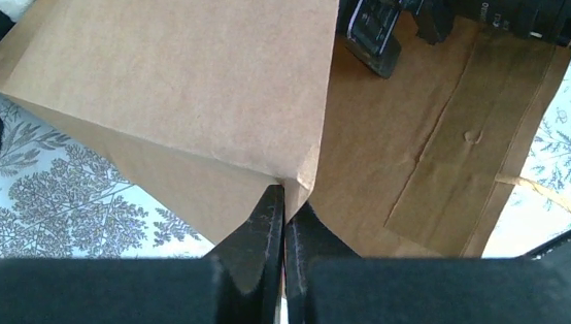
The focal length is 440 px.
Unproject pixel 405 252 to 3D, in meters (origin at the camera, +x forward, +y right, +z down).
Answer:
(0.214, 0.058, 0.043)

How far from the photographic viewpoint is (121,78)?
0.577 ft

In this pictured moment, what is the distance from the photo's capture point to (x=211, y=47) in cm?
14.6

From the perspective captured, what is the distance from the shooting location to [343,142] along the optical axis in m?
0.243

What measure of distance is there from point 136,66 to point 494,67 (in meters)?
0.163

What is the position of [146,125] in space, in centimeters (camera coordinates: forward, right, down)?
(16.2, -5.1, -1.4)

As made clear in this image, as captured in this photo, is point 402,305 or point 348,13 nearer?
point 402,305

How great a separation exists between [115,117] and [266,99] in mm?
76

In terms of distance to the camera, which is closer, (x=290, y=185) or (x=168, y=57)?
(x=290, y=185)

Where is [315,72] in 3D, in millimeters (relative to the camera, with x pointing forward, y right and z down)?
(123, 9, -25)

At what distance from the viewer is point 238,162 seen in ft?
0.439

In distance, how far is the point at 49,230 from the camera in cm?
37.5

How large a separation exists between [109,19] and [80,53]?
0.082 feet

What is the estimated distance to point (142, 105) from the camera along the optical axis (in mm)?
165

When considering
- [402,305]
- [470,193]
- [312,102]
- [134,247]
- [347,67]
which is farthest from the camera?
[134,247]

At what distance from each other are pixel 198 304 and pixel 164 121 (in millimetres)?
130

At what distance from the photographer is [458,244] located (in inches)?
7.98

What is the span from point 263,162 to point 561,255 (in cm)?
45.4

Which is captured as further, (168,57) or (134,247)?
(134,247)

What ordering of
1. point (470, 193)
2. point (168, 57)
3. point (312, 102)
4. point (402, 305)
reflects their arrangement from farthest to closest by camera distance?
point (470, 193)
point (168, 57)
point (312, 102)
point (402, 305)

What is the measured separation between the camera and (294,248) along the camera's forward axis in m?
0.093

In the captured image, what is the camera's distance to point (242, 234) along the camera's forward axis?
0.323ft
